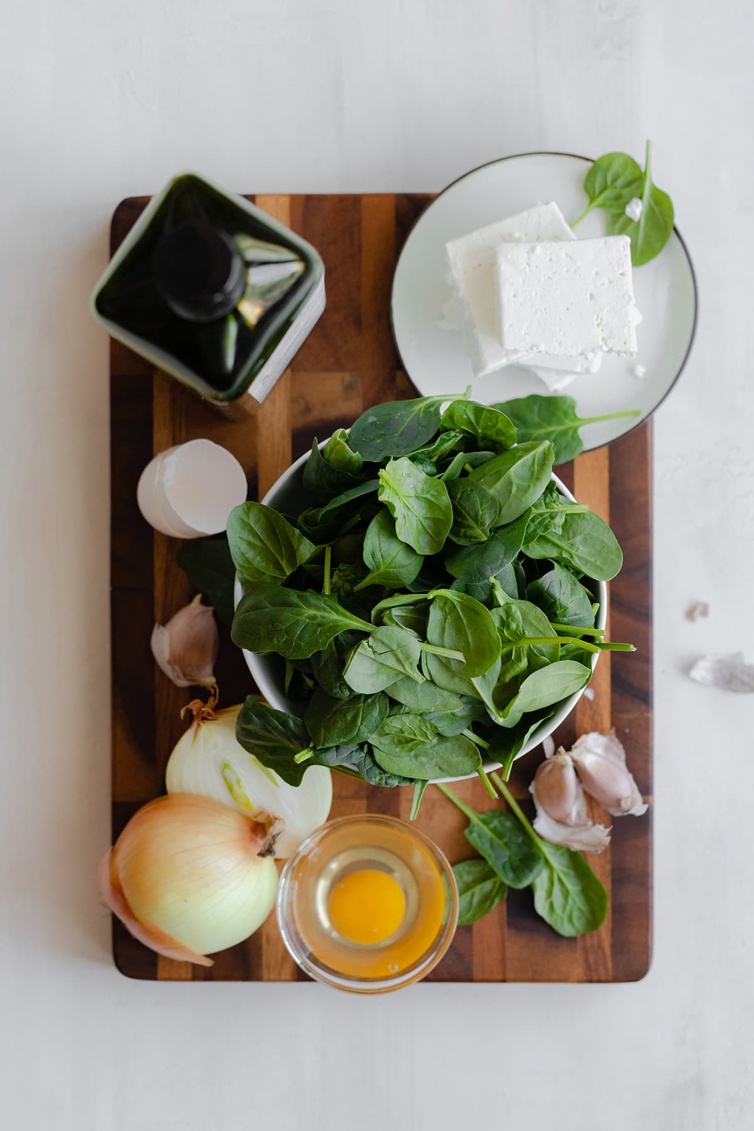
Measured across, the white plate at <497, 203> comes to 15 centimeters.
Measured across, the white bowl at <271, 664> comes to 16 centimeters.
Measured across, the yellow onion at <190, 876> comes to 8 centimeters.
